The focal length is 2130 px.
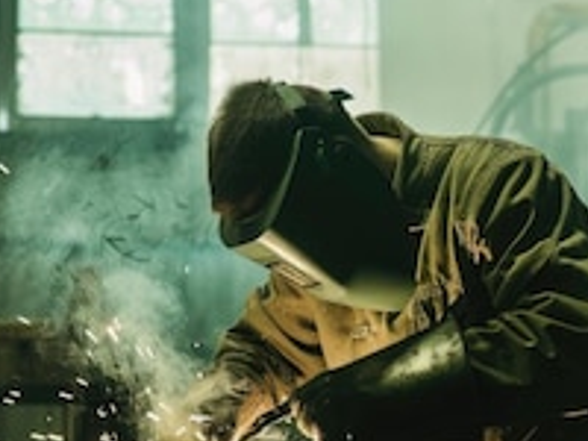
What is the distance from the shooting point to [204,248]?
10622mm

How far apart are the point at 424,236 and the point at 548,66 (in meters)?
7.29

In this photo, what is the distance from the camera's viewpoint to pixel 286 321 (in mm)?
4443

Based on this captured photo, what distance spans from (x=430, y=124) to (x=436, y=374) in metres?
7.28

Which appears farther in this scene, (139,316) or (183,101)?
(183,101)

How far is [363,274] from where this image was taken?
3986mm

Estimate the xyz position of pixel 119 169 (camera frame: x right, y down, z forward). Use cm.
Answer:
(-91, -27, 1111)

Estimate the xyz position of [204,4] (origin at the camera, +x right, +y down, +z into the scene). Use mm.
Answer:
(-468, -1130, 11185)

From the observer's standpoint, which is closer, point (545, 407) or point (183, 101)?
point (545, 407)

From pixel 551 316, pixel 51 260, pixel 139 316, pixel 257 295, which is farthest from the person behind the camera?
pixel 51 260

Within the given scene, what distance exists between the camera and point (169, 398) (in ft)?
15.2

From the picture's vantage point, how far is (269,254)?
404 centimetres

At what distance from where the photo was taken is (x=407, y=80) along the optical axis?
10793 mm

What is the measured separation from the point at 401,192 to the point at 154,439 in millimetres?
848

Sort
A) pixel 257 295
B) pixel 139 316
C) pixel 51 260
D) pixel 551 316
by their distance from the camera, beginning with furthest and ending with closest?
pixel 51 260 → pixel 139 316 → pixel 257 295 → pixel 551 316

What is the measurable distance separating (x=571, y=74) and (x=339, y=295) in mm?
6893

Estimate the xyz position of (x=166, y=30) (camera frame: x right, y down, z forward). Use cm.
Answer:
(-67, -99, 1116)

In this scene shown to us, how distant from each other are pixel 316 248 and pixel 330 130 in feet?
0.71

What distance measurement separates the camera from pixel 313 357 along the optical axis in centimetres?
447

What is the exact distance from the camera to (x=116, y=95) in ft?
36.4

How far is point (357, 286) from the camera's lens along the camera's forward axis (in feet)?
13.2

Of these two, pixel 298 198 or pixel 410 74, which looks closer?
pixel 298 198

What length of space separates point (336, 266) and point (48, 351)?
3178 mm
